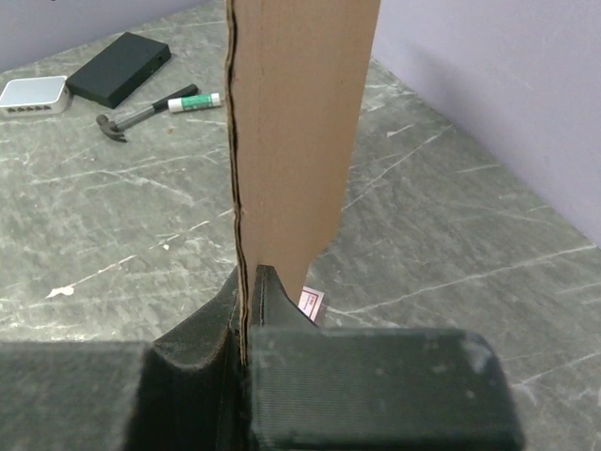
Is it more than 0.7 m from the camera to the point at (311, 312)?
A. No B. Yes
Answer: A
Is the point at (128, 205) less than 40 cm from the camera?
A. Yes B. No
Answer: B
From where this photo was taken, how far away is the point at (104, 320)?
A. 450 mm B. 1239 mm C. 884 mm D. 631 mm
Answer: A
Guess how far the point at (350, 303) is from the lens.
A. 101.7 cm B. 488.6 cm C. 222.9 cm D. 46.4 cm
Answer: D
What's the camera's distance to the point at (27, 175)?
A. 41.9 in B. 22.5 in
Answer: B
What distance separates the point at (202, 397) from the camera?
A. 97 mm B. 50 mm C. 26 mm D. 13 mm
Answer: B
